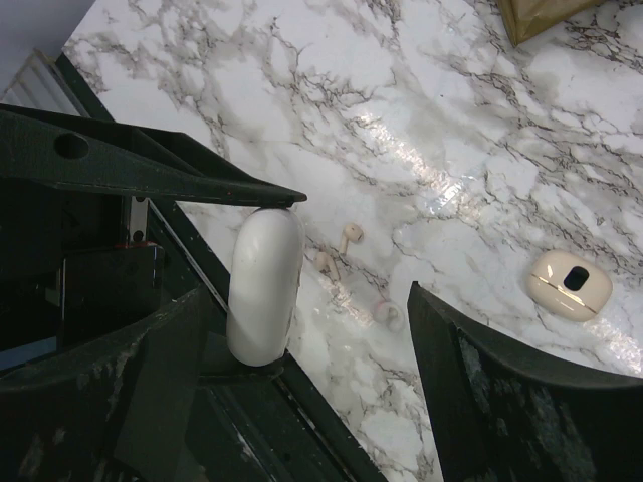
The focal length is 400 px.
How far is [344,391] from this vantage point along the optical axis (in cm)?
36.4

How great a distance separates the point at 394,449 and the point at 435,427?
0.267 metres

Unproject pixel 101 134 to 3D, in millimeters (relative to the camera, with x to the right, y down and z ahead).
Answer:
(-88, -43, 155)

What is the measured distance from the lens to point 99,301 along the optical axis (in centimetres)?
17.4

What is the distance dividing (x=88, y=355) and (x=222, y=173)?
101mm

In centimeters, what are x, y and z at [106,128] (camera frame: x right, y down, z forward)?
(-8.7, -4.6, 15.7)

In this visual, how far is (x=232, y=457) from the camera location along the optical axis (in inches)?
15.60

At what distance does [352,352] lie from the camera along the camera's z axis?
0.364m

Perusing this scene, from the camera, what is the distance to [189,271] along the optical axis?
436mm

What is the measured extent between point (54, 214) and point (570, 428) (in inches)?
6.78

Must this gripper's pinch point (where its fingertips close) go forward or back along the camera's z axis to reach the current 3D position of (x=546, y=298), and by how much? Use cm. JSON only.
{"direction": "forward", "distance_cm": 14.6}

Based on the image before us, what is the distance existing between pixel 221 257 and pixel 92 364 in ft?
1.145

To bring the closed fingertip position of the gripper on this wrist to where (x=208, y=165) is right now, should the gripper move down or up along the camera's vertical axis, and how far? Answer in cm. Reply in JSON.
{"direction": "up", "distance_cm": 5.4}

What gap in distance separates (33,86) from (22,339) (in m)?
0.555

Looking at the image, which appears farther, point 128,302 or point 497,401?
point 128,302

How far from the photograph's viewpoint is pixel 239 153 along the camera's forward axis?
1.387 feet

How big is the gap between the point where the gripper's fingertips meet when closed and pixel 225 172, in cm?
6.5

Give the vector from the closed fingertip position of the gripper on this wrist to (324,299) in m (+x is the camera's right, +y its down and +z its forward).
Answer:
(0.006, 0.034, 0.228)

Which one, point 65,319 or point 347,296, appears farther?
point 347,296

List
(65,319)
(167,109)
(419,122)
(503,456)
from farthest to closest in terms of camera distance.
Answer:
(167,109), (419,122), (65,319), (503,456)

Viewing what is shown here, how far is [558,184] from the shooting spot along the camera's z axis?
31.5 cm

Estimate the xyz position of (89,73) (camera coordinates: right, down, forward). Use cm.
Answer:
(-30.9, -22.4, 51.5)

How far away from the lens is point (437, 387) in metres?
0.108

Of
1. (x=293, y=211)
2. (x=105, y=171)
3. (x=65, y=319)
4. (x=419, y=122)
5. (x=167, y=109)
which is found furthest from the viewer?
(x=167, y=109)

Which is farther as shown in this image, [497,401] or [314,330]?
[314,330]

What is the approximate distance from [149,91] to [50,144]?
406 millimetres

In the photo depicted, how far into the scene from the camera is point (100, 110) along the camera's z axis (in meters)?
0.503
